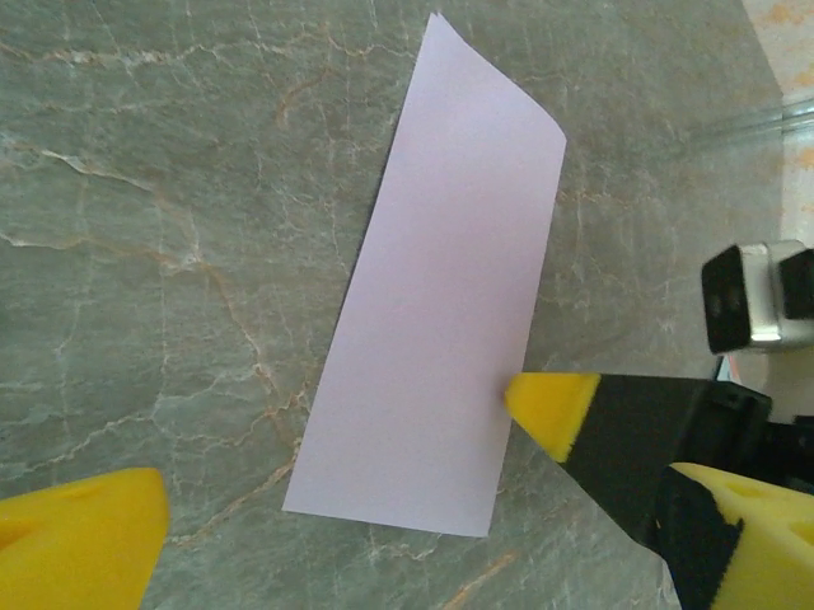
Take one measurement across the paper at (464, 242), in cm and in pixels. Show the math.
Actual size ≈ 20.2 cm
Edges: (384, 523), (510, 82)
Size in the image = √((510 - 384)² + (523 - 82)²) = 459 px
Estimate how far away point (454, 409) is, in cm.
20.9
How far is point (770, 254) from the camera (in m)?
0.182
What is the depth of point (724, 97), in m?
0.477
